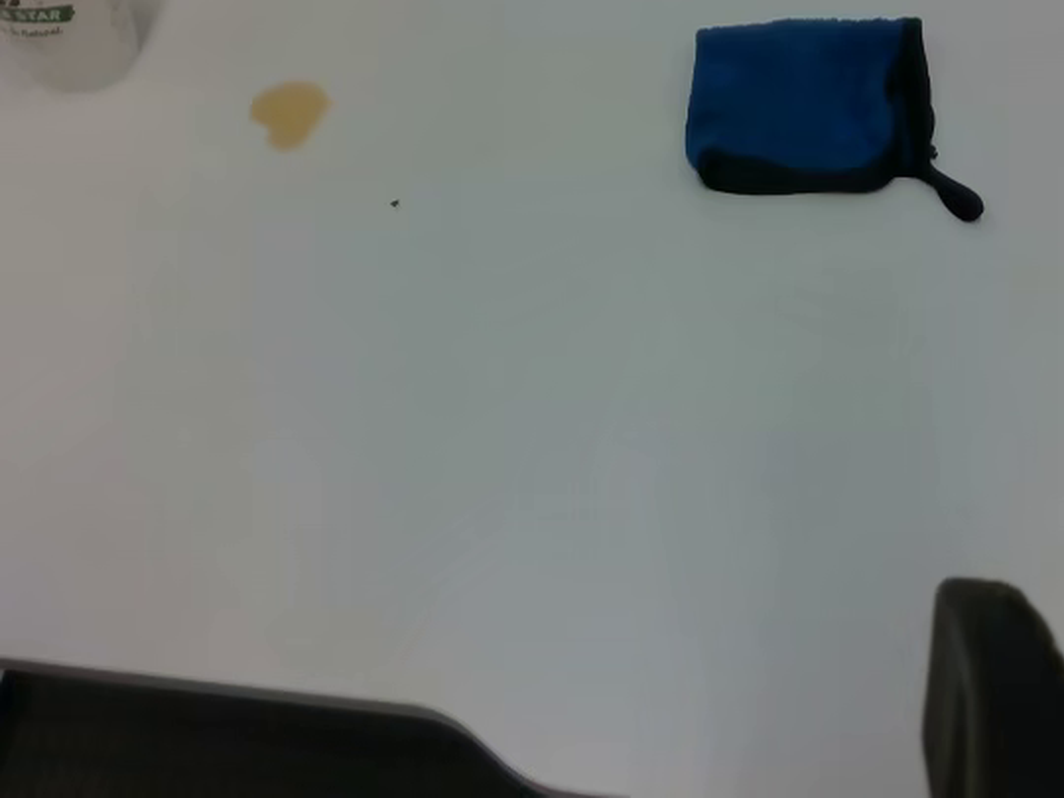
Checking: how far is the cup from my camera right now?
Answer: 60.6 cm.
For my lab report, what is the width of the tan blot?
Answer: 3.4 cm.
